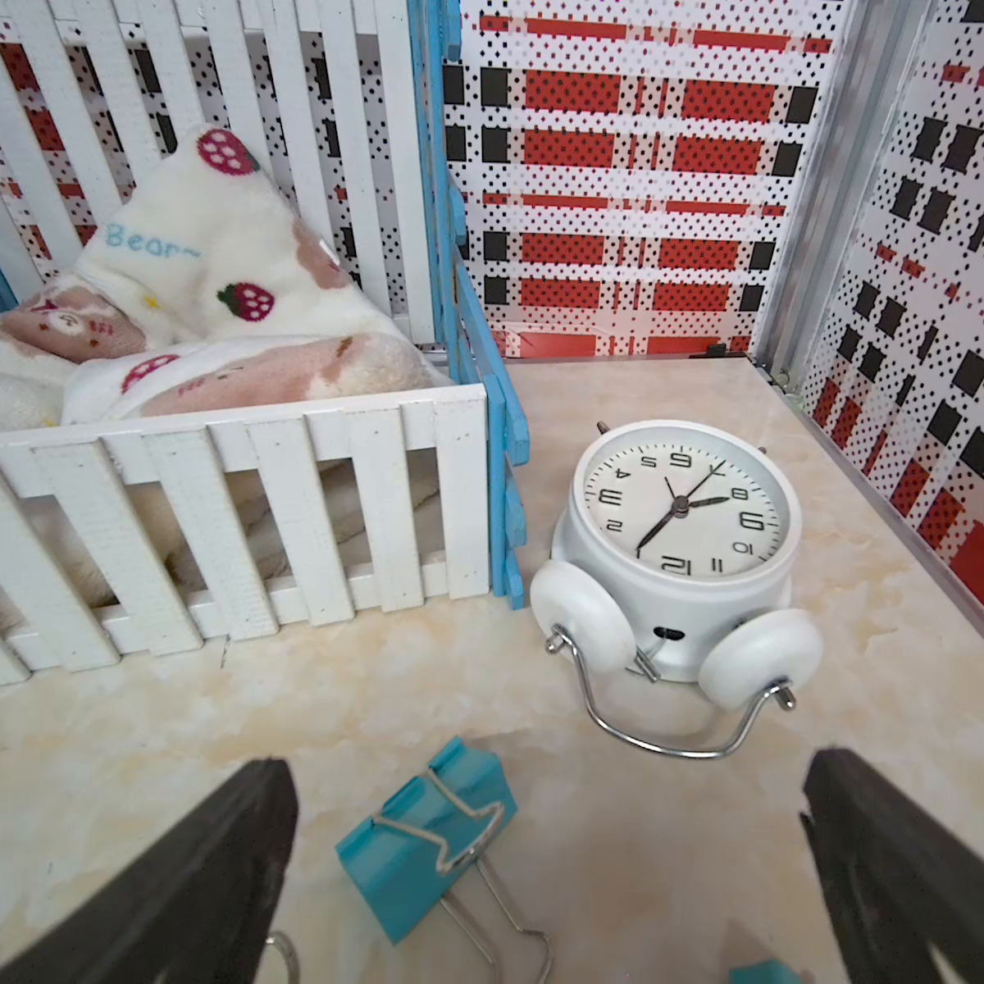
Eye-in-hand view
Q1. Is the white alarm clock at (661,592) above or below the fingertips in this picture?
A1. Above.

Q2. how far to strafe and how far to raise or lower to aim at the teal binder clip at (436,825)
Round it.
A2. Left 1 in; down 3 in.

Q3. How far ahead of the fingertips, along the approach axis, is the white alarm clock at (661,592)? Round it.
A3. Approx. 4 in.

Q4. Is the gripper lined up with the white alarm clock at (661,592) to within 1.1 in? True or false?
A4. False.

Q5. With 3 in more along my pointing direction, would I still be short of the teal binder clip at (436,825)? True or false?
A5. False.

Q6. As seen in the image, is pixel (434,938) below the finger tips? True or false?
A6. True.

